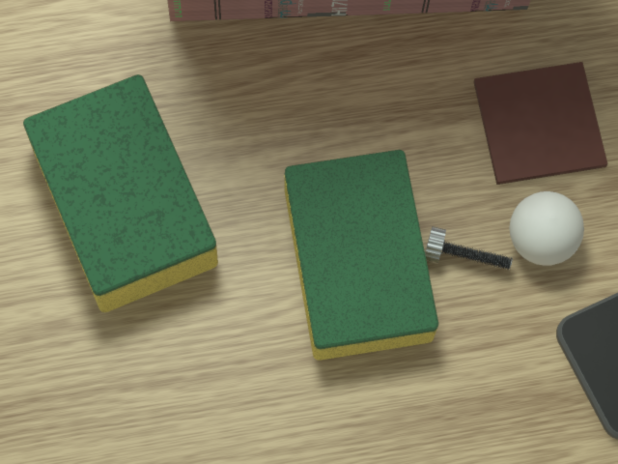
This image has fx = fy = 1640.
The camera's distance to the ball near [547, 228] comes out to 865 millimeters.
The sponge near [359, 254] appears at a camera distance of 866 millimeters.
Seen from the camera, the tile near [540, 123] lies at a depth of 920 millimeters.
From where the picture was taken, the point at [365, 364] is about 880 millimeters away.
